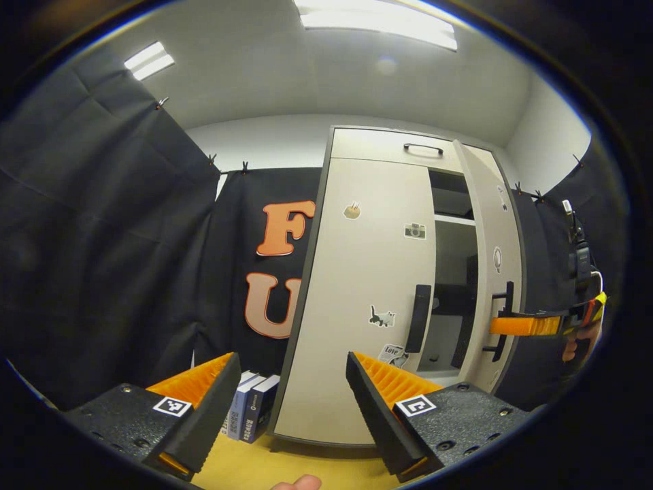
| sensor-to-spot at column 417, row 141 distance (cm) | 55.8 |
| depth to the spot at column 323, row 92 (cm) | 163.7 |
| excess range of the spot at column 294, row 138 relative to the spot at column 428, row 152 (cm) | 130.2 |
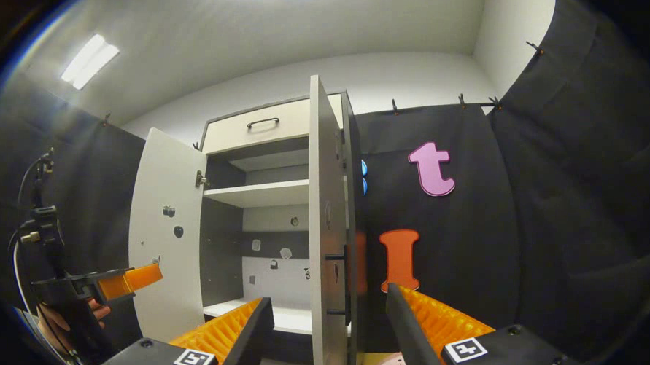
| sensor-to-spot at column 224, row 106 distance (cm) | 202.2 |
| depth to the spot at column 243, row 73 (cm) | 212.5 |
